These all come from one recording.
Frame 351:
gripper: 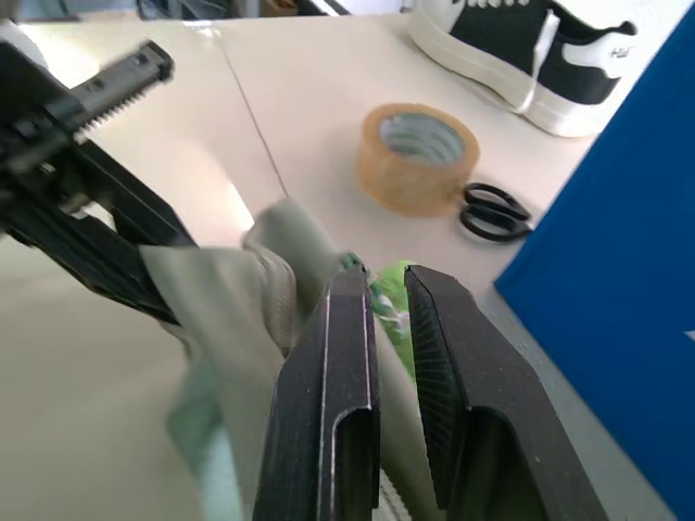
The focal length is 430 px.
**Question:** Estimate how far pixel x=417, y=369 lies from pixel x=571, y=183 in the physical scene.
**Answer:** 0.202 meters

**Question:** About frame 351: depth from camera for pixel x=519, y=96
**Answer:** 0.467 meters

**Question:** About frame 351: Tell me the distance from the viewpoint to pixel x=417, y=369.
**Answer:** 0.079 meters

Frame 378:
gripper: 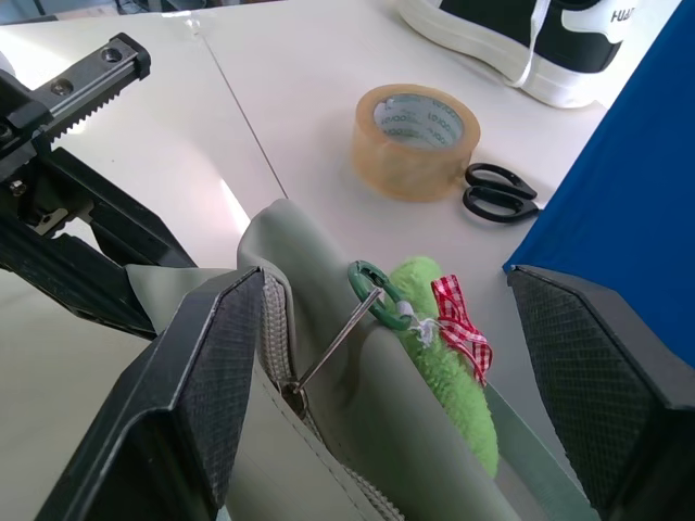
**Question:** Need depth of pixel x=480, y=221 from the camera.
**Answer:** 0.339 meters

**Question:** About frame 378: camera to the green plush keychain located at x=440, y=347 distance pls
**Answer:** 0.129 meters

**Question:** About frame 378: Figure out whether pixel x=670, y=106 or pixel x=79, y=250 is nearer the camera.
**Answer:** pixel x=79, y=250

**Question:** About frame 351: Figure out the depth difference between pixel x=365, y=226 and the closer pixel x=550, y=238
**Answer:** 0.081 meters

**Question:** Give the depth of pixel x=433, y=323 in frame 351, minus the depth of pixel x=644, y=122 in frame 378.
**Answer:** -0.120 meters

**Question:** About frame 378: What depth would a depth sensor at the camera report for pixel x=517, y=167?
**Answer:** 0.382 meters

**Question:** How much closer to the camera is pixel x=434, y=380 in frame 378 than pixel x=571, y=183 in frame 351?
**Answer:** 0.111 meters

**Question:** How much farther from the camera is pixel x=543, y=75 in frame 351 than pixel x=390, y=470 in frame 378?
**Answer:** 0.336 meters

